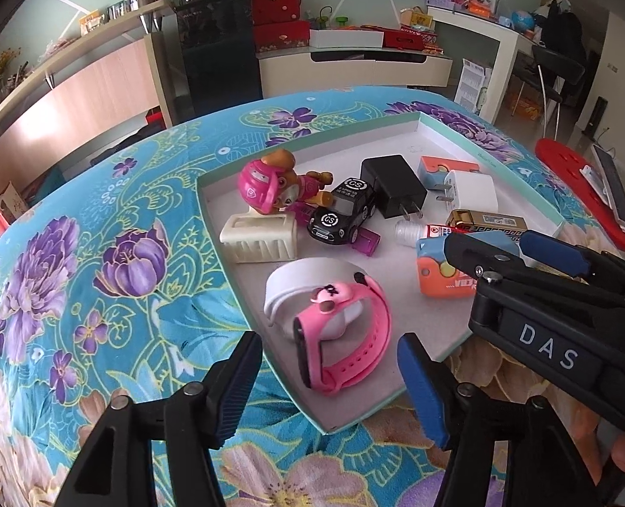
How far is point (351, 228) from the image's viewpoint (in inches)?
7.19

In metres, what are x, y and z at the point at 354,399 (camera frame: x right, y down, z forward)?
(0.024, 0.084, 0.137)

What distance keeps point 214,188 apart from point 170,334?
140 mm

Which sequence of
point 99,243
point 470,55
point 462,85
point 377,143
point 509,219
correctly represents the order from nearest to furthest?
point 509,219 < point 99,243 < point 377,143 < point 462,85 < point 470,55

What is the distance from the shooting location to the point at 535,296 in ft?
0.193

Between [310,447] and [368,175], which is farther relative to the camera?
[368,175]

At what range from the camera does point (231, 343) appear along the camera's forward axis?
0.527 ft

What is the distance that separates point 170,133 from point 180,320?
0.307 meters

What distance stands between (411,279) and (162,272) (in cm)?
19.8

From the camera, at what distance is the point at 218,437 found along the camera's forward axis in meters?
0.060

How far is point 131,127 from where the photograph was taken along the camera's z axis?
115.3cm

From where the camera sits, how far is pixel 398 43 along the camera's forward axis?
120.1 cm

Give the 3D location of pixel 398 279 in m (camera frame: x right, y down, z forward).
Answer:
(0.061, 0.018, 0.183)

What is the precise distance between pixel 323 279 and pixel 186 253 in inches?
5.41

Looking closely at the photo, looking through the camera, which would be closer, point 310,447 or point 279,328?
point 310,447

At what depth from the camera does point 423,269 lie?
0.539 feet

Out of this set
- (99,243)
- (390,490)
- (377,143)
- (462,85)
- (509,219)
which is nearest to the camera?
(390,490)

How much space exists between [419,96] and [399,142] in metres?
0.206

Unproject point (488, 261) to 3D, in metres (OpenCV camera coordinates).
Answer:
(0.075, 0.003, 0.097)

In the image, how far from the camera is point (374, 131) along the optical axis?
0.956ft

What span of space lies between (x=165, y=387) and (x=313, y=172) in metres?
0.184

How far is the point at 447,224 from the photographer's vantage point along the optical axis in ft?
0.683

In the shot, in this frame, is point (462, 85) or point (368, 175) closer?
point (368, 175)
